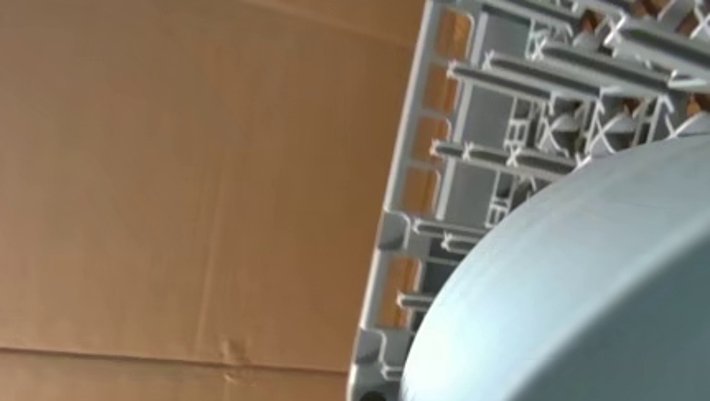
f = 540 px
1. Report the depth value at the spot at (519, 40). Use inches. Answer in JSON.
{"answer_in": 16.3}
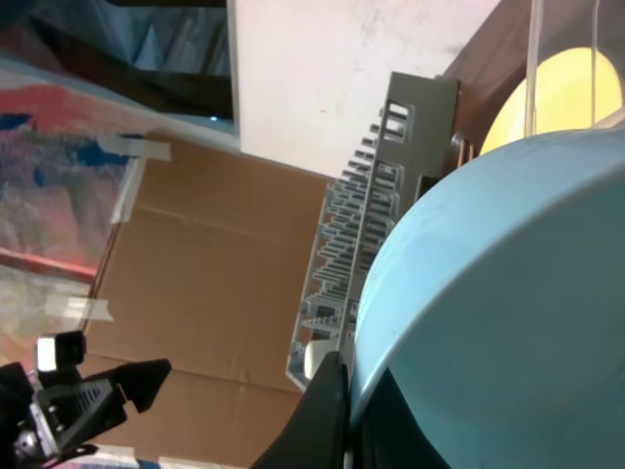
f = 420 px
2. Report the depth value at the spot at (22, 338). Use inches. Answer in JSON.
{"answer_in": 43.4}
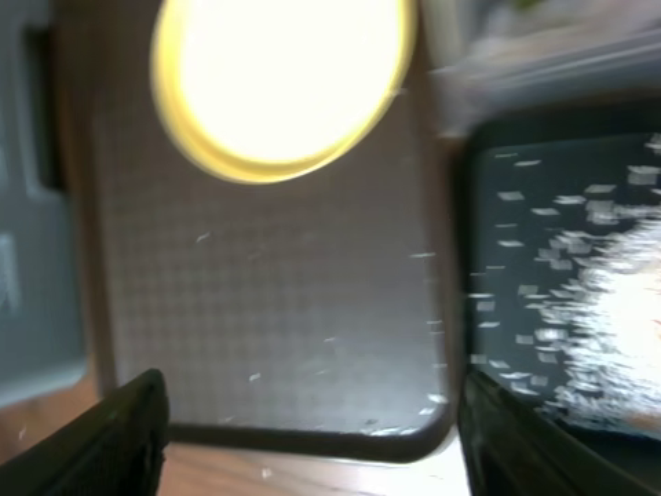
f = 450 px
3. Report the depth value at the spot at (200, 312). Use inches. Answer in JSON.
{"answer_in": 13.6}
